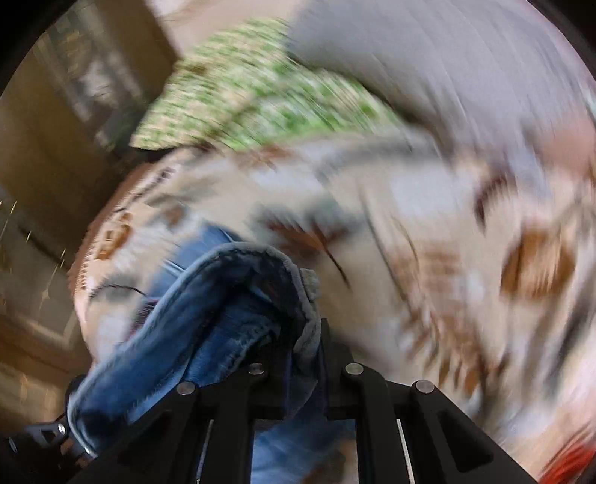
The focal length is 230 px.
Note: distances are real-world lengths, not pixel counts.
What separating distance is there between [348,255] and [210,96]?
0.462 meters

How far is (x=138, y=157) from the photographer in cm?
83.3

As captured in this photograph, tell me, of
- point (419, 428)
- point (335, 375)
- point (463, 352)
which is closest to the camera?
point (419, 428)

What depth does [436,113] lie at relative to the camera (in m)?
0.255

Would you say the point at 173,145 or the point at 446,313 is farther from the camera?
the point at 173,145

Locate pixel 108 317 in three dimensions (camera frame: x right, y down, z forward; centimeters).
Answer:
(-30.9, 11.3, 26.5)

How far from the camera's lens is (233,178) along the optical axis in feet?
1.184

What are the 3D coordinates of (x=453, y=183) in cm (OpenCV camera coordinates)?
(19.9, -8.1, 24.4)

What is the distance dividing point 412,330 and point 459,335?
0.150 ft

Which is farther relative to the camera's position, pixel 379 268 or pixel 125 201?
pixel 125 201

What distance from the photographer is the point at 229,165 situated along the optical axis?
0.388m

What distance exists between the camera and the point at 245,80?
361 millimetres

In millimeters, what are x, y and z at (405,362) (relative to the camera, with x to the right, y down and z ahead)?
(88, 96, 156)

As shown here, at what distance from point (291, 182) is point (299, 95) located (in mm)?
215

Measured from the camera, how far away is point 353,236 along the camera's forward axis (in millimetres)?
239

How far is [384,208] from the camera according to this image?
0.816 ft

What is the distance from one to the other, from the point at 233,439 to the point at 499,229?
300 mm

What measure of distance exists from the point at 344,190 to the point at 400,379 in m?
0.221

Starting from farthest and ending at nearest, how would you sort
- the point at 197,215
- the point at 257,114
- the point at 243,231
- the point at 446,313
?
the point at 257,114
the point at 197,215
the point at 243,231
the point at 446,313

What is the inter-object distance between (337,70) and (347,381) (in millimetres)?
458

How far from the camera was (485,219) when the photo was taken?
8.04 inches

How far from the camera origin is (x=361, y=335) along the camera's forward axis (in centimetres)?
18.0

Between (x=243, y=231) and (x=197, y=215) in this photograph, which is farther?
(x=197, y=215)
